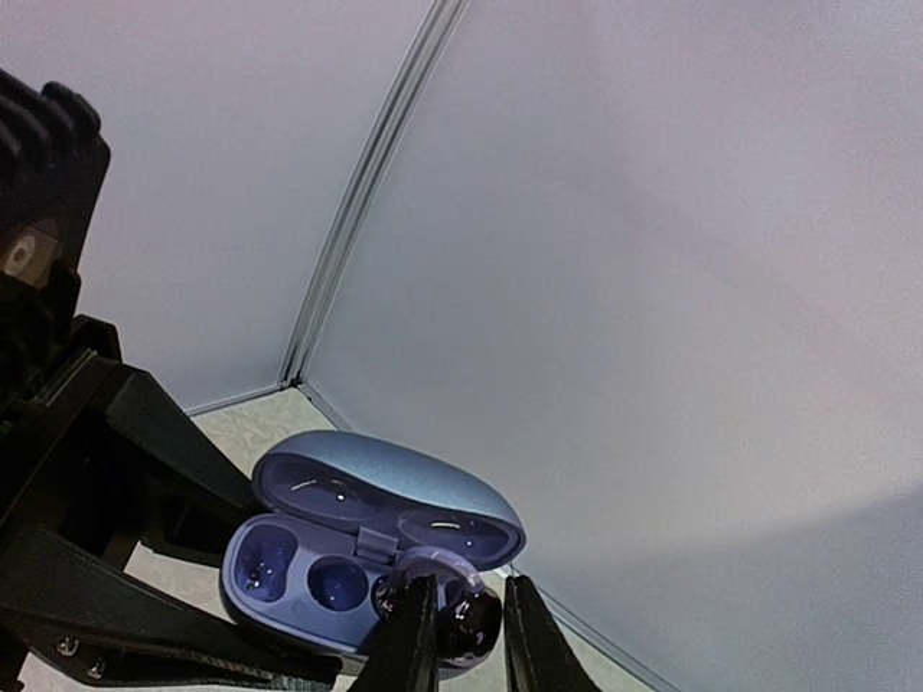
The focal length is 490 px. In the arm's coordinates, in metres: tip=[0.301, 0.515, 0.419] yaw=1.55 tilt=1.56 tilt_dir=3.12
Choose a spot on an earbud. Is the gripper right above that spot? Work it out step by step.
Earbud: at (469, 616)
Where the gripper would land: (469, 597)
Offset right in the picture ~ -0.001 m
Offset up in the picture ~ -0.007 m
Picture right, in the arm's axes = (cos(yaw), sin(yaw)) = (cos(1.55), sin(1.55)) = (0.021, 1.000)
Picture up, in the arm's axes = (-sin(yaw), cos(yaw)) = (-1.000, 0.021)
Move = offset right * picture right + offset up * picture up = -0.001 * (0.021, 1.000) + (-0.007) * (-1.000, 0.021) = (0.007, -0.001) m
Goal = tip + move = (0.301, 0.515) + (0.007, -0.001) = (0.308, 0.514) m
Distance to move = sqrt(0.007**2 + (-0.001)**2) = 0.007 m
Lined up (within 0.02 m)? 0.007 < 0.02, so yes
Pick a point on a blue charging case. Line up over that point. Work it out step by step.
Blue charging case: at (354, 500)
Where the gripper would land: (469, 597)
Offset right in the picture ~ -0.028 m
Offset up in the picture ~ 0.013 m
Picture right, in the arm's axes = (cos(yaw), sin(yaw)) = (cos(1.55), sin(1.55)) = (0.021, 1.000)
Picture up, in the arm's axes = (-sin(yaw), cos(yaw)) = (-1.000, 0.021)
Move = offset right * picture right + offset up * picture up = -0.028 * (0.021, 1.000) + 0.013 * (-1.000, 0.021) = (-0.014, -0.028) m
Goal = tip + move = (0.301, 0.515) + (-0.014, -0.028) = (0.287, 0.487) m
Distance to move = sqrt((-0.014)**2 + (-0.028)**2) = 0.031 m
Already lined up (within 0.02 m)? 0.031 >= 0.02, so no
